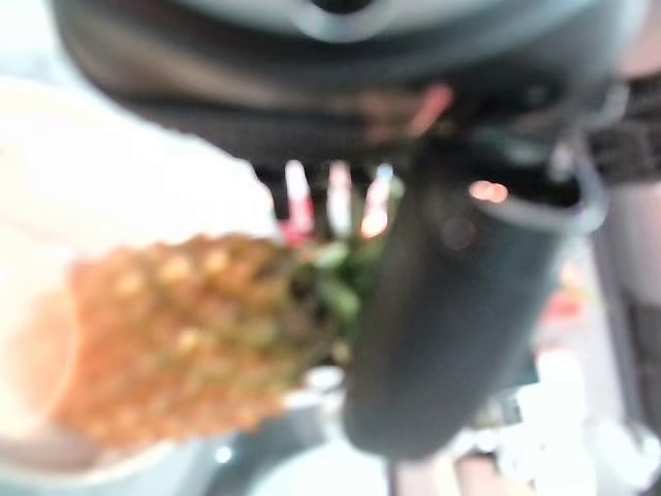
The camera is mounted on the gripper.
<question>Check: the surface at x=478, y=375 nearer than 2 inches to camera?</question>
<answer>no</answer>
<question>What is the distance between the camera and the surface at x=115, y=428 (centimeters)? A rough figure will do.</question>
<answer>Looks like 11 centimeters.</answer>
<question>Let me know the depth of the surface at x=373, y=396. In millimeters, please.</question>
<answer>77 millimeters, roughly.</answer>
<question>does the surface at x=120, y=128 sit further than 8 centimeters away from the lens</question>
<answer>yes</answer>
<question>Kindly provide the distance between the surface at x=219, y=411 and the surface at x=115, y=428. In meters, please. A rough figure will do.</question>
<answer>Around 0.04 meters, point to point.</answer>
